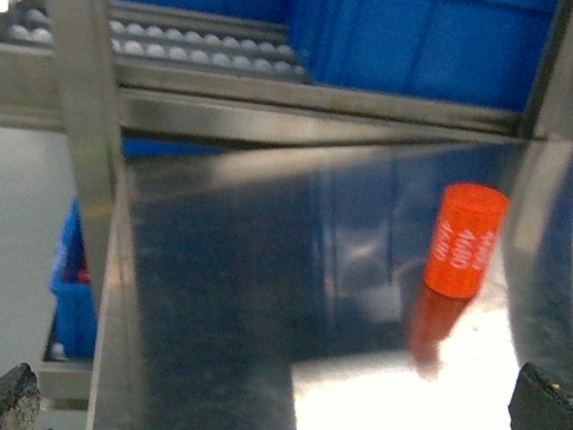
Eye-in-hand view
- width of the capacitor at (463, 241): 45 mm
